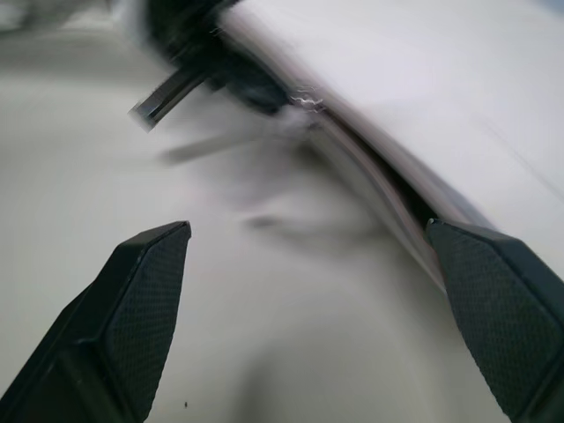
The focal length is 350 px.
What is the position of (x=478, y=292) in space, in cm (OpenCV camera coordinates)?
(4.5, 1.8, 7.7)

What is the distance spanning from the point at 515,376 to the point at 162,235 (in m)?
0.08

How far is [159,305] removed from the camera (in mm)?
78

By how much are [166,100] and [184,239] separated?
104mm

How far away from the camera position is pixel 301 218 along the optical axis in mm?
217

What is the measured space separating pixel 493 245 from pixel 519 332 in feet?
0.06

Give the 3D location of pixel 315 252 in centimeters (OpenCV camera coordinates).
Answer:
(2.2, 2.4, 20.2)

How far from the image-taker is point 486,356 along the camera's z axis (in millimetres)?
73

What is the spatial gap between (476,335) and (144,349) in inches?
2.81

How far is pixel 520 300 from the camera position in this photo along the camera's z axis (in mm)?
64

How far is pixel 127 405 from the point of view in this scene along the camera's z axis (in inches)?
2.49

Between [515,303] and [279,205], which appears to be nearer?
[515,303]

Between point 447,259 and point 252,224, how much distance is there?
13.3cm

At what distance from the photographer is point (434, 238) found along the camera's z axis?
0.324ft

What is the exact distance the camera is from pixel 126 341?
2.47 inches

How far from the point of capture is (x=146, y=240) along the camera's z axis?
0.08 metres

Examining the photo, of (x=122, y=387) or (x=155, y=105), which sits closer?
(x=122, y=387)

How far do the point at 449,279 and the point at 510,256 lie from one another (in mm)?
22

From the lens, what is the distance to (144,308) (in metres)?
0.07

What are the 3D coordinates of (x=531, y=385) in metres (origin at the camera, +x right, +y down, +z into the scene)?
(0.045, 0.031, 0.061)
